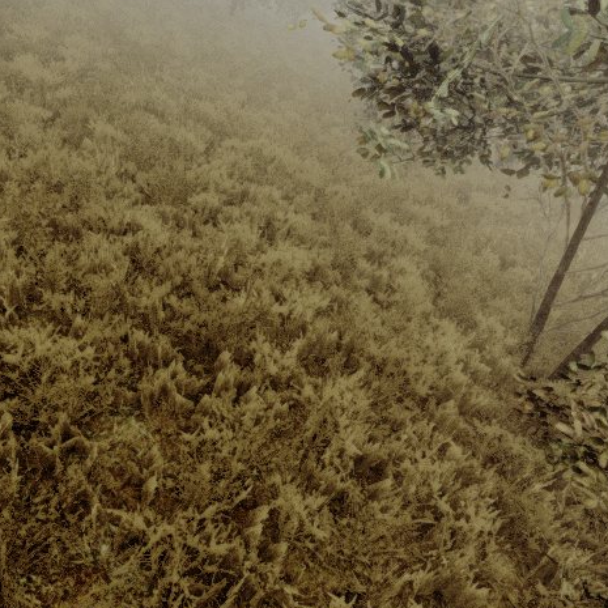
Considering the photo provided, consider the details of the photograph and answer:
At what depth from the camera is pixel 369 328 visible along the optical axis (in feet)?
13.4

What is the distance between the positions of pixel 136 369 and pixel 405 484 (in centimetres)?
233

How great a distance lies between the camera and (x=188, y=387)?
3.48 metres

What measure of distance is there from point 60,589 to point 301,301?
111 inches

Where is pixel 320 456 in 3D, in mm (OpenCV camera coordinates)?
(111, 1178, 3406)

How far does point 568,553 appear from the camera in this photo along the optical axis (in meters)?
3.28

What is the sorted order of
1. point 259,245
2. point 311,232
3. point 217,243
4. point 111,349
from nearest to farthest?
point 111,349 < point 217,243 < point 259,245 < point 311,232

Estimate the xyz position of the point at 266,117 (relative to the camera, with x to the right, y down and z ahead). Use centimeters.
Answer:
(-94, -451, 966)

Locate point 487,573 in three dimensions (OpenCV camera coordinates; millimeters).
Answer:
(1184, 1759, 3046)

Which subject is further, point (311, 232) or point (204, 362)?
point (311, 232)

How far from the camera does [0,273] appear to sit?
3.25 m

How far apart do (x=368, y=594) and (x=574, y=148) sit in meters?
3.90

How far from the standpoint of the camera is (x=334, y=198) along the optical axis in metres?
6.64

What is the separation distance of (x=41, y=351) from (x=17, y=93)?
608 centimetres

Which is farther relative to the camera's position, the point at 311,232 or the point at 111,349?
the point at 311,232

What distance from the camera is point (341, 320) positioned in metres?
4.57

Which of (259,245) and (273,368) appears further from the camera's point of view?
(259,245)

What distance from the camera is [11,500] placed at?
2.36 m

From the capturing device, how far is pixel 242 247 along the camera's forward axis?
470 centimetres

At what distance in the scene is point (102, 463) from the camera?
2.83 metres

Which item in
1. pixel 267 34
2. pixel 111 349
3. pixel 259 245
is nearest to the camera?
pixel 111 349

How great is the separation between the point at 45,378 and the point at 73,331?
28.2 inches

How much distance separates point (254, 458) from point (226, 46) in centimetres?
1527
